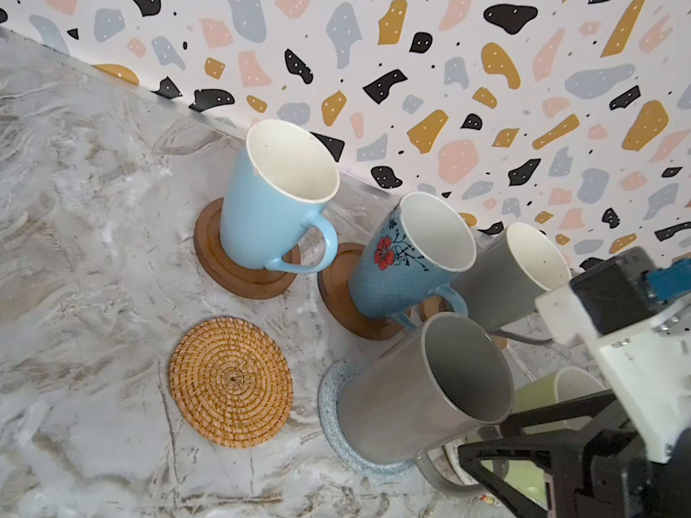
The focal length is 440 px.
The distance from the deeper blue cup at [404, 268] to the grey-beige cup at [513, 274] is 13 cm.
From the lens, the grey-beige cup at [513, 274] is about 46 cm away.
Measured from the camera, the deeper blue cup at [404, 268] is 39 cm away.
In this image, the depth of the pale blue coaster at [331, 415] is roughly 37 cm.
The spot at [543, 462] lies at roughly 25 cm from the camera.
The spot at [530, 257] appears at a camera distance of 51 cm.
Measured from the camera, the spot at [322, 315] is 44 cm away.
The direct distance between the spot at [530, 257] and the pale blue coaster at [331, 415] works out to 28 cm.
